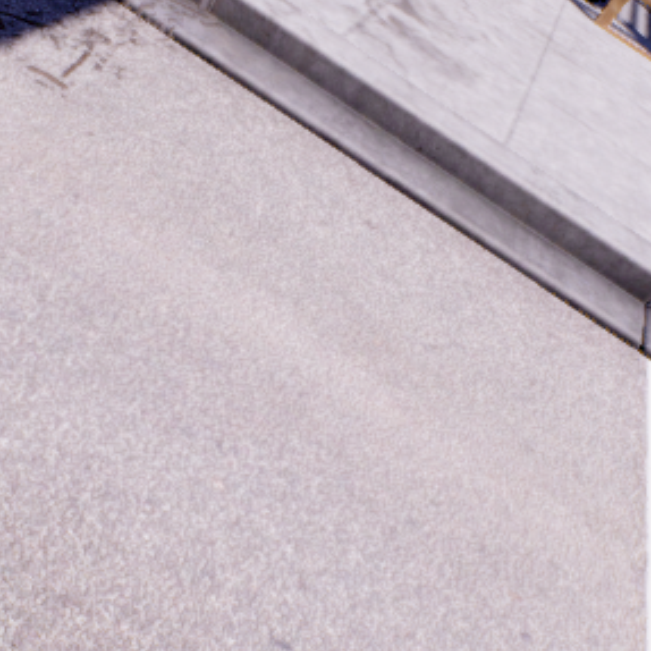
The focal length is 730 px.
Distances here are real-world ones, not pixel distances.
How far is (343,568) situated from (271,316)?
1.08m

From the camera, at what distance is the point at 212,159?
358 cm

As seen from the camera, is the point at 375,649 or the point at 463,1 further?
the point at 463,1

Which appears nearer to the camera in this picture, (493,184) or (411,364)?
(411,364)

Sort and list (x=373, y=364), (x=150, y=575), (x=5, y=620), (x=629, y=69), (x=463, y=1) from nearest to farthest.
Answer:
(x=5, y=620)
(x=150, y=575)
(x=373, y=364)
(x=463, y=1)
(x=629, y=69)

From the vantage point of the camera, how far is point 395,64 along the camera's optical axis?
470 centimetres

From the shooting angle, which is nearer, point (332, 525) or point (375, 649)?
point (375, 649)

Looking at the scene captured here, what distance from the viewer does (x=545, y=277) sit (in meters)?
4.23

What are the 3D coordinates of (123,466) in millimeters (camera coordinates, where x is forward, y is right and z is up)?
(2313, -655, -448)

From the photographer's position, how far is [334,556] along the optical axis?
2475 millimetres

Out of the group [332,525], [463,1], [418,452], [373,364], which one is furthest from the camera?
[463,1]

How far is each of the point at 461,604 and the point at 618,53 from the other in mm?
6612

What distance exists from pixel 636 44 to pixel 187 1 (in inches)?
225

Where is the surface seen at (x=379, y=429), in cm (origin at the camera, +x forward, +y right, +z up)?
(295, 21, -41)

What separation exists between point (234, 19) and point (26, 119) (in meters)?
1.75

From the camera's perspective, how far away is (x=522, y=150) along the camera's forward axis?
4.73m

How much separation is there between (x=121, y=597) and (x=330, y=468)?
0.91 metres

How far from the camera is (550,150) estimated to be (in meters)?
4.94

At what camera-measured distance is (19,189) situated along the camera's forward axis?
285 centimetres

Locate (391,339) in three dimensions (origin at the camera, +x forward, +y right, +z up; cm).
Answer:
(334, 29, -6)

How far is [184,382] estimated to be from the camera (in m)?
2.64

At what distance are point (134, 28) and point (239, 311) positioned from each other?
2.08 m

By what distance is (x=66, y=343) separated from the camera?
2.50 meters
